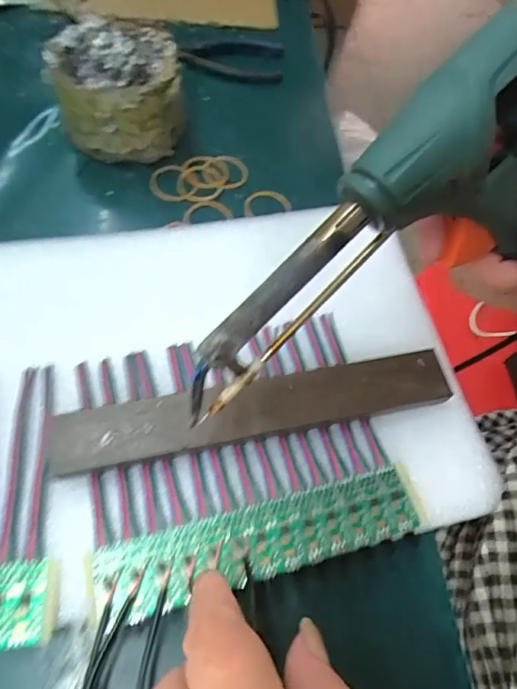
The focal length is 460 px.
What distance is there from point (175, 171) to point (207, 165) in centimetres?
2.5

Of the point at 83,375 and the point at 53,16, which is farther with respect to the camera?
the point at 53,16

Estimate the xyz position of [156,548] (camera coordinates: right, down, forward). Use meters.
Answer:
(-0.048, 0.096, 0.216)

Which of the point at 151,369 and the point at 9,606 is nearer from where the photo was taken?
the point at 9,606

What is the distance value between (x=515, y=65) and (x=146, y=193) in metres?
0.25

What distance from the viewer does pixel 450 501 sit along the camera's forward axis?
9.45 inches

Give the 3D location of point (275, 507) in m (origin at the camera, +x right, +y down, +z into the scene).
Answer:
(0.009, 0.081, 0.230)

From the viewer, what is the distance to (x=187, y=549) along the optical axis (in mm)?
216

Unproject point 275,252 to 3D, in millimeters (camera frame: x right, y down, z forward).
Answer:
(12, -62, 310)

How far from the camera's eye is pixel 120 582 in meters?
0.21

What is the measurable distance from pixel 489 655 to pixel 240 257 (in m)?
0.26

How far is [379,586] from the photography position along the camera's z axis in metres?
0.23

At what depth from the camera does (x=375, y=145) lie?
0.570 feet

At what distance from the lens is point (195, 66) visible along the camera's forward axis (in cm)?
38.5

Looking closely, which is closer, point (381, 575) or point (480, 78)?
point (480, 78)

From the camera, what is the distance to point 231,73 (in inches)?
15.40

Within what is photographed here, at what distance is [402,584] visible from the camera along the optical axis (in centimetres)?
23.2

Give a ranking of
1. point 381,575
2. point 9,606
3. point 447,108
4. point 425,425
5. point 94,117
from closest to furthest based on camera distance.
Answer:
point 447,108 < point 9,606 < point 381,575 < point 425,425 < point 94,117

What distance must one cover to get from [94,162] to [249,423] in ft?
0.77

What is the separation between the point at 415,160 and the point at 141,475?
0.610 ft

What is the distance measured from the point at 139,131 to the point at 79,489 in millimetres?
236

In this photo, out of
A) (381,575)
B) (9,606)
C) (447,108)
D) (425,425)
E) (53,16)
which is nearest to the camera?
(447,108)

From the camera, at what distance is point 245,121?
1.298 feet
